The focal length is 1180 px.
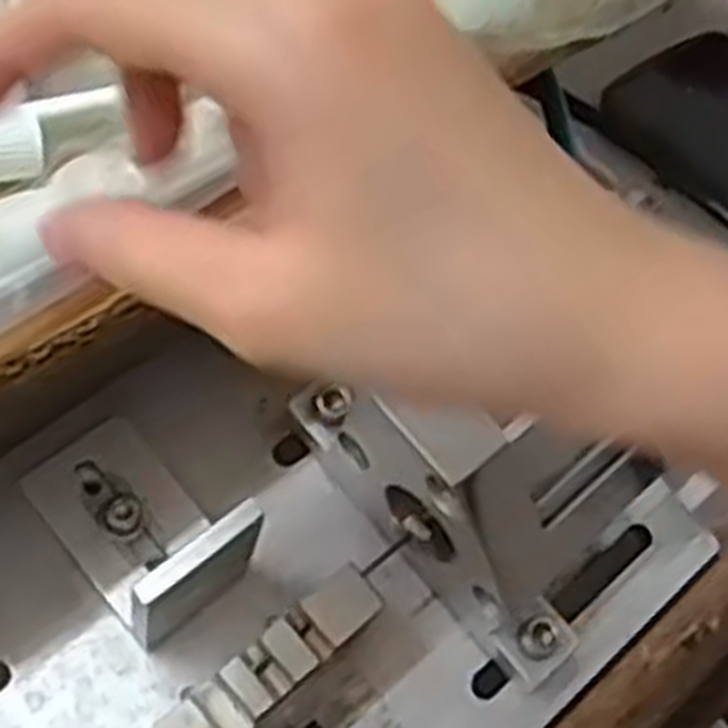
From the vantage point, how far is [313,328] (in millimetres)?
201

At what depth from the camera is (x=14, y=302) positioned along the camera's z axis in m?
0.265

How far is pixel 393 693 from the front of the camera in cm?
34.0

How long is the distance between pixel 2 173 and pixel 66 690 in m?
0.138

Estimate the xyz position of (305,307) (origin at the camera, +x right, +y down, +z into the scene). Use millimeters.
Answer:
(-10, -10, 199)

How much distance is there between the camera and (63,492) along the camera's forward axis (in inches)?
13.42

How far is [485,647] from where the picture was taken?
0.347m

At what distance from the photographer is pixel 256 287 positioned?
202mm

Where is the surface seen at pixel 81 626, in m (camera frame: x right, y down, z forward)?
(-0.077, 0.072, 0.332)

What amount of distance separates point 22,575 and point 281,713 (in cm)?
8.1

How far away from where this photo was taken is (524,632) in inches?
13.30

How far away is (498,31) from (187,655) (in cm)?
19.3

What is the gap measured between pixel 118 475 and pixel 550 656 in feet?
0.441

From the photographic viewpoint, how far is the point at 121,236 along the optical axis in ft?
0.725

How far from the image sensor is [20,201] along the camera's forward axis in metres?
0.282

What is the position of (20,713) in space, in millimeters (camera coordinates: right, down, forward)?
(-91, 93, 322)

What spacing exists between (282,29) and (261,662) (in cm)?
17.7
